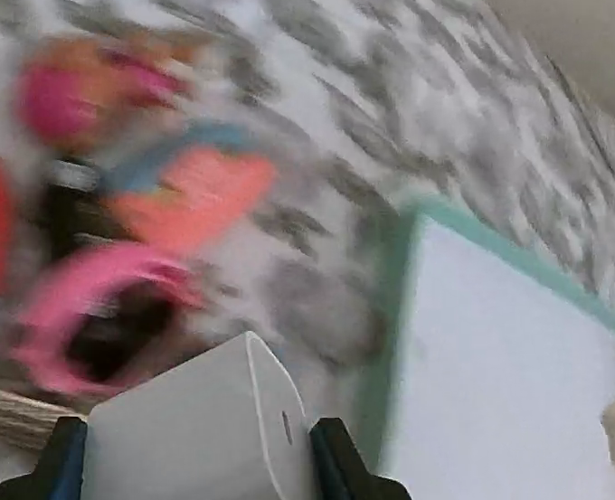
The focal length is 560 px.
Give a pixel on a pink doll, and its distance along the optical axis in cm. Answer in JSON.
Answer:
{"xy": [89, 89], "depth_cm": 18.5}

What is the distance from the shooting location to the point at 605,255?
15.62 inches

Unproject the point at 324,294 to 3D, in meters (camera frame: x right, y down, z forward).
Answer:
(0.008, 0.020, 0.248)

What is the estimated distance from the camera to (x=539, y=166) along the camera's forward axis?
385mm

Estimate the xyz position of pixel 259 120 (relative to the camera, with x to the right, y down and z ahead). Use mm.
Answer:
(-22, -62, 261)

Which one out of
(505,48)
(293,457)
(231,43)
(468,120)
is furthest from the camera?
(505,48)

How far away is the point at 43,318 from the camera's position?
14.8 cm

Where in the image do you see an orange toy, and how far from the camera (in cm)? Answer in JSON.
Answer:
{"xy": [198, 193], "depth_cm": 20.8}

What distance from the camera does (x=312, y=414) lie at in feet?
0.741

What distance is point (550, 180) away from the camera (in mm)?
383

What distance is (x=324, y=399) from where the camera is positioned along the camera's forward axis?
0.231 m

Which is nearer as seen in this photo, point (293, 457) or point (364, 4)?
point (293, 457)

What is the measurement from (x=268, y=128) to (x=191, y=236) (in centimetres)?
8.3

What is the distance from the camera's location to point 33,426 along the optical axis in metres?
0.154

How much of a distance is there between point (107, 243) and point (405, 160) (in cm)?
18.4

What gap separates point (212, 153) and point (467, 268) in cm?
15.7

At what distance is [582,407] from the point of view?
32.7 cm

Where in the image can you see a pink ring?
(92, 296)

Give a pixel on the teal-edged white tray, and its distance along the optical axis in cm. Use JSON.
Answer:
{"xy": [506, 383], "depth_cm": 29.0}

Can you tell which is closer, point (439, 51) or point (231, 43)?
point (231, 43)

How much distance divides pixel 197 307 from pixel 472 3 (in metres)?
0.373

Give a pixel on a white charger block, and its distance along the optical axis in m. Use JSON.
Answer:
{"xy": [198, 474], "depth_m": 0.086}
